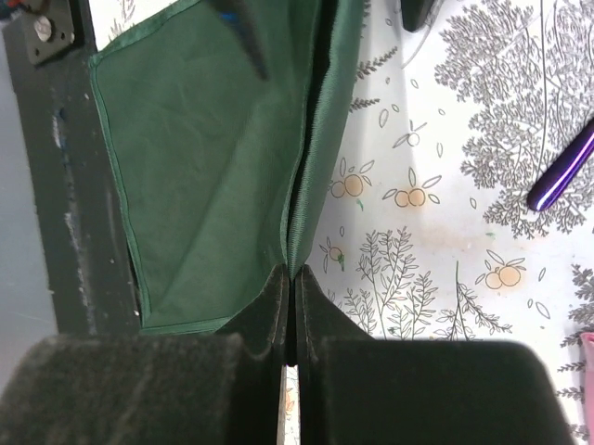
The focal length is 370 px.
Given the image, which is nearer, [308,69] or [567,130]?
[567,130]

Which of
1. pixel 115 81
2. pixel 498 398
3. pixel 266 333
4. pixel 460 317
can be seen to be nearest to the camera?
pixel 498 398

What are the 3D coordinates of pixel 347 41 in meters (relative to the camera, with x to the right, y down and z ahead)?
(0.025, -0.093, 0.182)

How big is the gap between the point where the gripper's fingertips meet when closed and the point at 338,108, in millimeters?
82

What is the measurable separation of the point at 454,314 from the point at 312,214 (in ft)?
0.339

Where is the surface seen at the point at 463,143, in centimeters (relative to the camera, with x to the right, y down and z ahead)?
(8.6, -4.3, 18.7)

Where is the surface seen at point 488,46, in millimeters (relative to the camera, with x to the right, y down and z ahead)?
(94, -89, 178)

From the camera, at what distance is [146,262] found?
0.959ft

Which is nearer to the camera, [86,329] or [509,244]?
[509,244]

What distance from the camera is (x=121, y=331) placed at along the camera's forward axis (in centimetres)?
32.2

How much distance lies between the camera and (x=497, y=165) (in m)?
0.181

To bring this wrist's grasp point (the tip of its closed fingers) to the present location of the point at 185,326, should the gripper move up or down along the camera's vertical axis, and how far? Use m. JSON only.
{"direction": "down", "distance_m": 0.056}

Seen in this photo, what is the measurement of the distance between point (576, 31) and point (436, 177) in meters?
0.086

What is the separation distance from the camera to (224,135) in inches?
9.84

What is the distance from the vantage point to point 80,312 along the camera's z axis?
1.135ft

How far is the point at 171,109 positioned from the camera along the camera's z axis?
268mm

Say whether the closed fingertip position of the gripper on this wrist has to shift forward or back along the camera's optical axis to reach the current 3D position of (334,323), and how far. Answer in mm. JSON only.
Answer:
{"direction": "back", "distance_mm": 62}

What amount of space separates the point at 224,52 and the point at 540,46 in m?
0.183

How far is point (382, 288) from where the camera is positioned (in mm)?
213

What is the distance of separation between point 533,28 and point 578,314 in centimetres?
13.7

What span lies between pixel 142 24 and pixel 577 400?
36.2cm

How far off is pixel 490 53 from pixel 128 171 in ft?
0.857

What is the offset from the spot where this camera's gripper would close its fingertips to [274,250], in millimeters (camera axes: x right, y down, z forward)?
(-14, -3, 88)

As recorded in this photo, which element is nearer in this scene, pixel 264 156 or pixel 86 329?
pixel 264 156

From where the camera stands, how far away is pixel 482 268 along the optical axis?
0.189 meters

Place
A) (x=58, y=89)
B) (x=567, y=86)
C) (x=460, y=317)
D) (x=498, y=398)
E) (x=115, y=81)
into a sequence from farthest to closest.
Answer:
(x=58, y=89) → (x=115, y=81) → (x=460, y=317) → (x=567, y=86) → (x=498, y=398)

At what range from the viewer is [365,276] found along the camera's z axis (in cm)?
21.7
